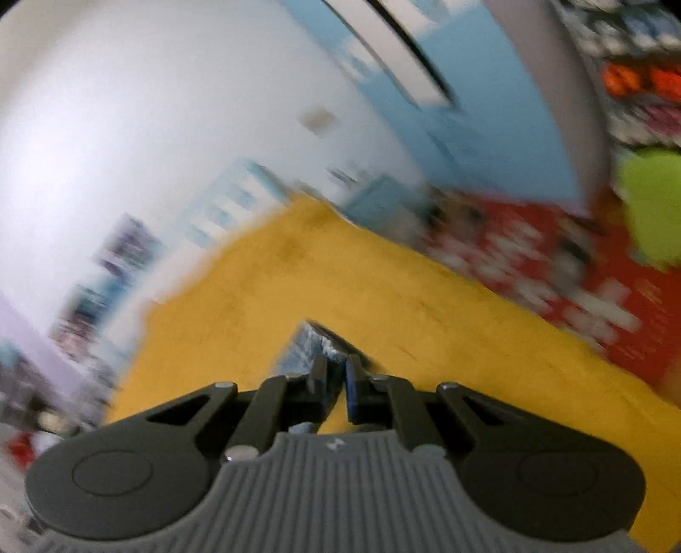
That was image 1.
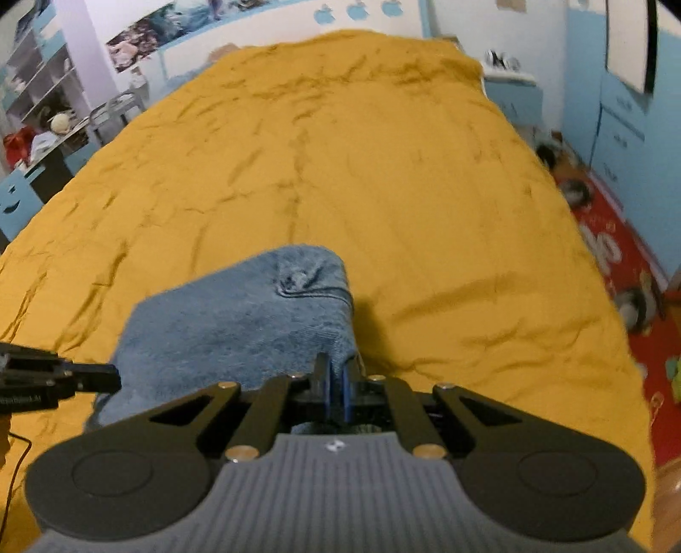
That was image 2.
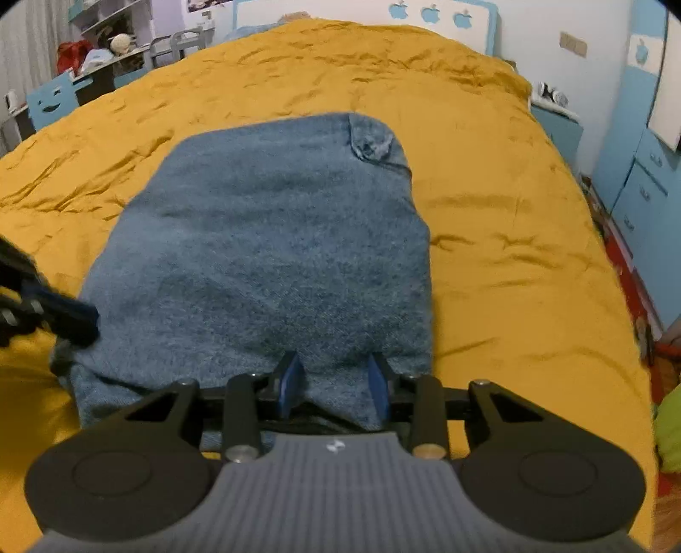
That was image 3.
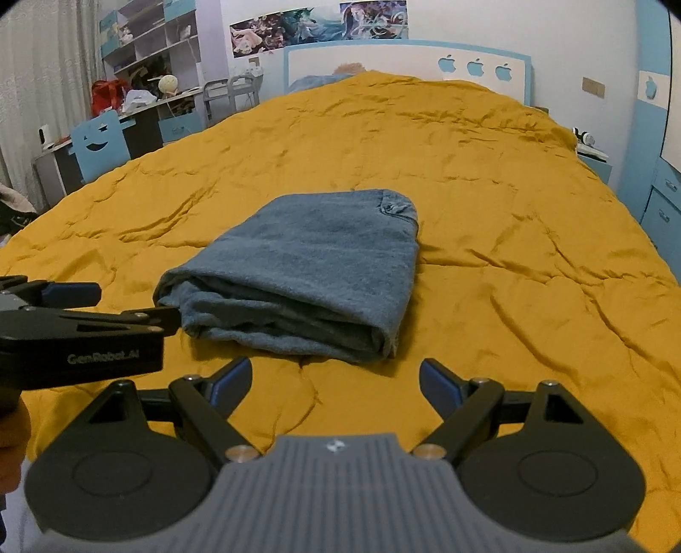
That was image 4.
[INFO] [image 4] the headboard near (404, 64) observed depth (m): 1.61
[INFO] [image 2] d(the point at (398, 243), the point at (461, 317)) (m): 0.12
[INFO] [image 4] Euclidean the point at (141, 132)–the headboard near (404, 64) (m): 2.11
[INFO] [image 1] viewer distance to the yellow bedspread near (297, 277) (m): 0.97
